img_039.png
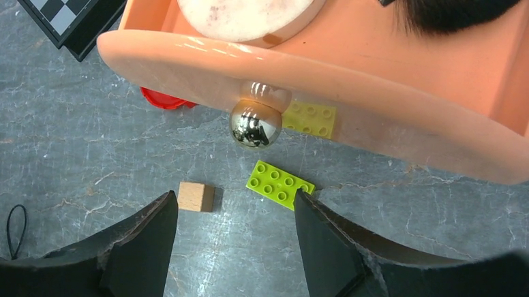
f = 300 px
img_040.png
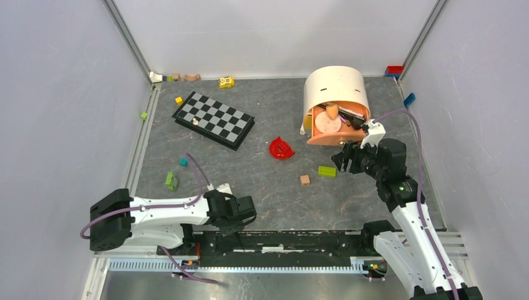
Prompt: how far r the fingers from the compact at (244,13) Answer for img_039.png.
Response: 95 millimetres.

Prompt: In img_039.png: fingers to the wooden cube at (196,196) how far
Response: 169 millimetres.

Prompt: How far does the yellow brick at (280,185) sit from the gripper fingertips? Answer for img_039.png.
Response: 154 millimetres.

